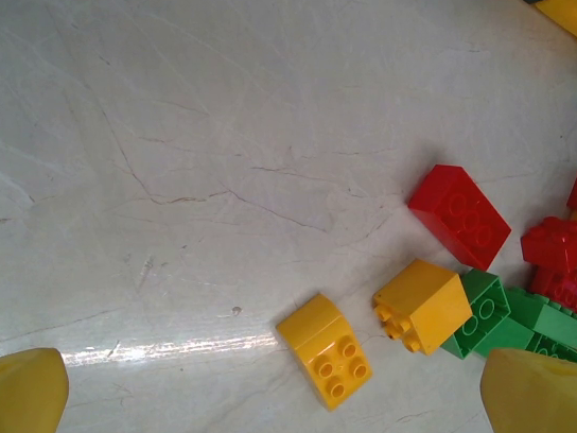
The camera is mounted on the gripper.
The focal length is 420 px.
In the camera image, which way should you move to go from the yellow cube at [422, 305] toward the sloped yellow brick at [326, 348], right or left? left
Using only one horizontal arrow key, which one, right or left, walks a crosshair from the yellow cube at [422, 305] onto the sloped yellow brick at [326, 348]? left
